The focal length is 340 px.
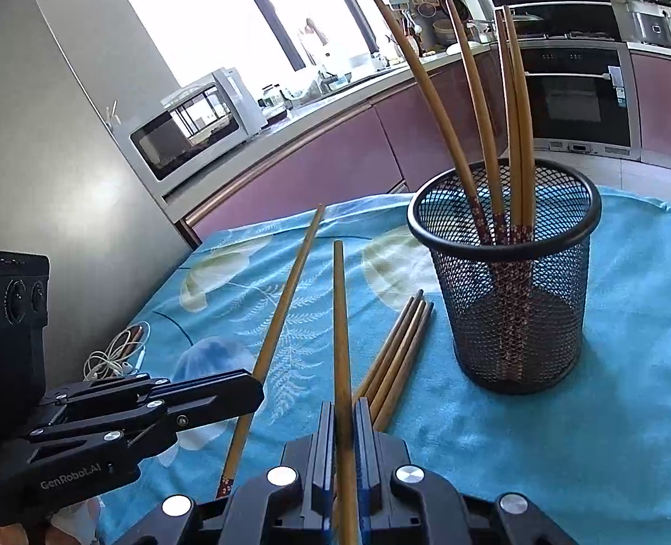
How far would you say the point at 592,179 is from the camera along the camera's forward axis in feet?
4.83

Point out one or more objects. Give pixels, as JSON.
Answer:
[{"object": "blue floral tabletop", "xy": [667, 386]}, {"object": "black mesh holder", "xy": [508, 300]}]

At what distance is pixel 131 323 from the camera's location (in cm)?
47.8

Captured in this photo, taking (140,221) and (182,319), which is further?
(140,221)

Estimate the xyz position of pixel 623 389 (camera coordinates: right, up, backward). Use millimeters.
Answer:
(154, -54, -122)

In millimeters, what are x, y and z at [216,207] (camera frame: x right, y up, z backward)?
(-274, 157, -743)

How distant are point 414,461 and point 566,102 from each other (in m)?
2.36

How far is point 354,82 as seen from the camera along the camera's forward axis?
60.22 inches

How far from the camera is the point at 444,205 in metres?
0.17

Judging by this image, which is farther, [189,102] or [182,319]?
[189,102]

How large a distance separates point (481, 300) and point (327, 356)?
13.9cm

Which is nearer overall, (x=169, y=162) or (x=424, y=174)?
(x=169, y=162)

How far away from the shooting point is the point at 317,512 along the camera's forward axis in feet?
0.21

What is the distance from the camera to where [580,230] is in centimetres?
9.7

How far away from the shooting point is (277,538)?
5.7 centimetres

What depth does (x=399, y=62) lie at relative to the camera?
6.297 ft

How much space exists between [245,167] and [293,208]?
175 millimetres

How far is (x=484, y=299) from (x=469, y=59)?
0.412ft
